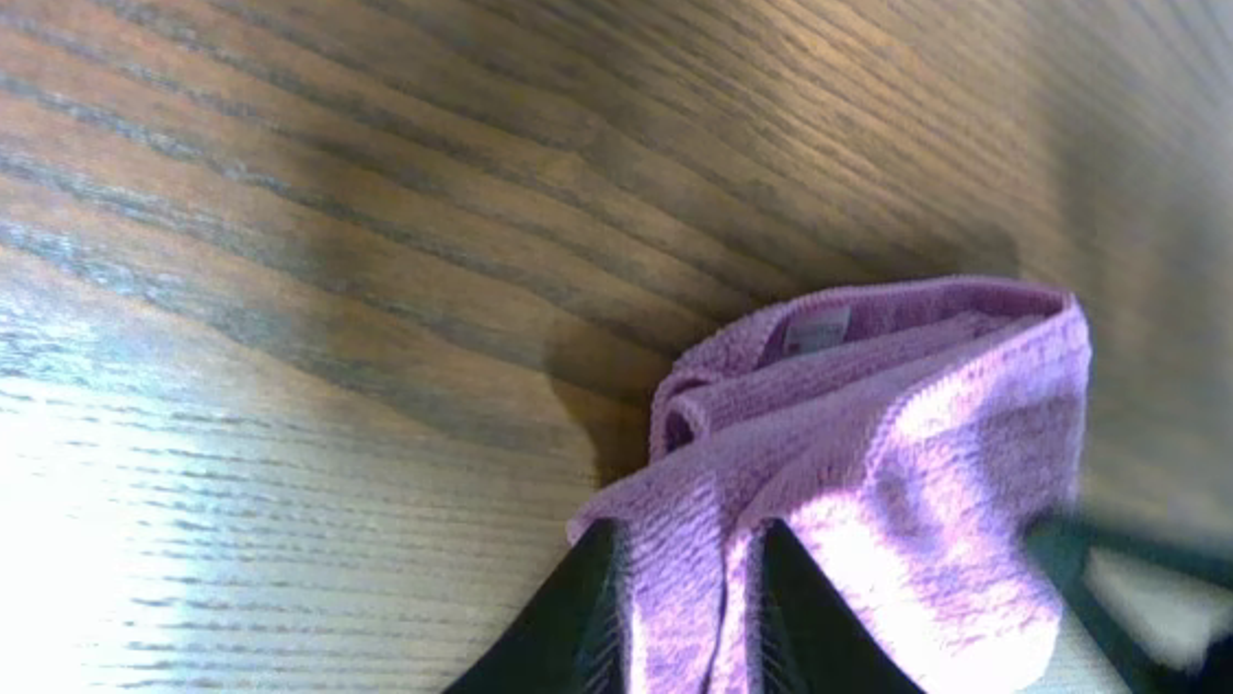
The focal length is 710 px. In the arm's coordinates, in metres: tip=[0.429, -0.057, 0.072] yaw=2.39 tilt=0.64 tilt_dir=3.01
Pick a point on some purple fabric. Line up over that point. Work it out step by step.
Purple fabric: at (892, 438)
Going straight down, the gripper lands at: (495, 413)
Error right in the image ≈ 0.073 m
Error up in the image ≈ -0.003 m
Image right, in the arm's axes = (cos(yaw), sin(yaw)) = (cos(2.39), sin(2.39)) = (-0.731, 0.683)
Image up, in the arm's axes = (-sin(yaw), cos(yaw)) = (-0.683, -0.731)
Move = error right · image right + error up · image up = 0.073 · (-0.731, 0.683) + (-0.003) · (-0.683, -0.731) = (-0.051, 0.052) m
Goal = tip + move = (0.429, -0.057) + (-0.051, 0.052) = (0.378, -0.005) m
Distance to move = √((-0.051)² + 0.052²) = 0.073 m
Lined up already (within 0.02 m)? 0.073 ≥ 0.02, so no
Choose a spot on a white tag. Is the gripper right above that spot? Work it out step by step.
White tag: at (815, 331)
Going straight down, the gripper lands at: (495, 413)
Error right in the image ≈ 0.086 m
Error up in the image ≈ 0.015 m
Image right, in the arm's axes = (cos(yaw), sin(yaw)) = (cos(2.39), sin(2.39)) = (-0.731, 0.683)
Image up, in the arm's axes = (-sin(yaw), cos(yaw)) = (-0.683, -0.731)
Move = error right · image right + error up · image up = 0.086 · (-0.731, 0.683) + 0.015 · (-0.683, -0.731) = (-0.073, 0.048) m
Goal = tip + move = (0.429, -0.057) + (-0.073, 0.048) = (0.356, -0.009) m
Distance to move = √((-0.073)² + 0.048²) = 0.087 m
Lined up (within 0.02 m)? 0.087 ≥ 0.02, so no
